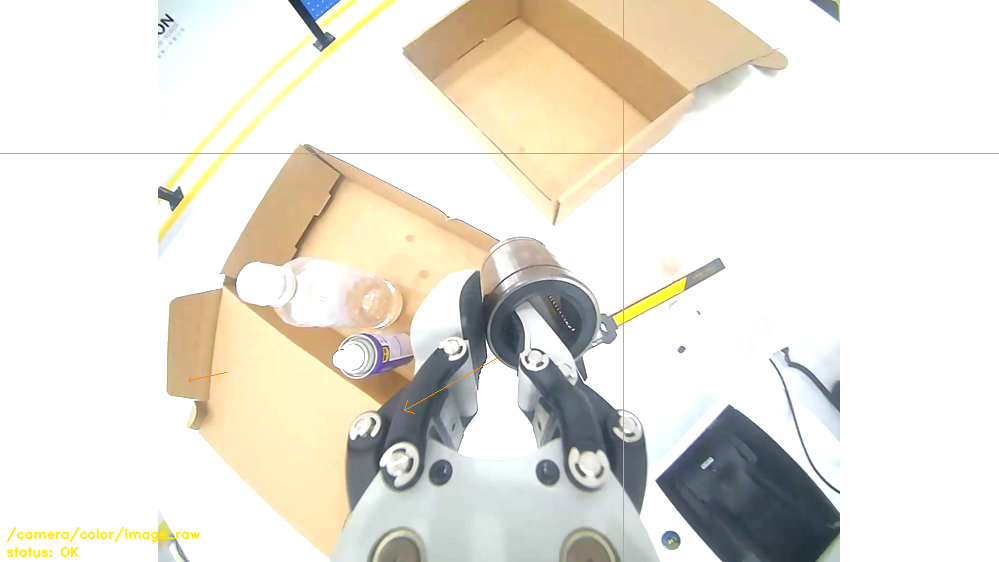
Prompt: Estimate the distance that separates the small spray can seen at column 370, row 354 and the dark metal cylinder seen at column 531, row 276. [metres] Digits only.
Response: 0.189

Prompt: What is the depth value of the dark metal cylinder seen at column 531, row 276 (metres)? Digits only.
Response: 0.113

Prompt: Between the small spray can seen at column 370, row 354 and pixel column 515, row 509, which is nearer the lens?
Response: pixel column 515, row 509

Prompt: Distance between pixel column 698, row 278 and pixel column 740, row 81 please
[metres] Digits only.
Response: 0.321

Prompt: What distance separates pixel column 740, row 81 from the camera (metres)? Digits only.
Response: 0.333

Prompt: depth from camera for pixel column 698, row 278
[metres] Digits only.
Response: 0.302

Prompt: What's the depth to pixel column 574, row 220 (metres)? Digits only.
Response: 0.338

